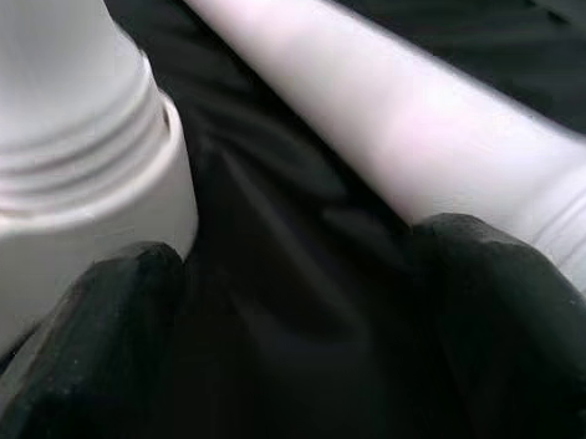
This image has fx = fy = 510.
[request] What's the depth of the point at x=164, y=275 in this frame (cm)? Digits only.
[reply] 8.5
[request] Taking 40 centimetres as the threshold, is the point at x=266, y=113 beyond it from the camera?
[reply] No.
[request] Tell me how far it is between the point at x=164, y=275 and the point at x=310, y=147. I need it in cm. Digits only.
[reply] 10.3
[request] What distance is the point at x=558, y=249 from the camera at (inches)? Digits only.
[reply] 3.8
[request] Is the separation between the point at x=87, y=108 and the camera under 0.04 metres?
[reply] No.
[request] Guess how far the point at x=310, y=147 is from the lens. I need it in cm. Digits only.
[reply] 17.8
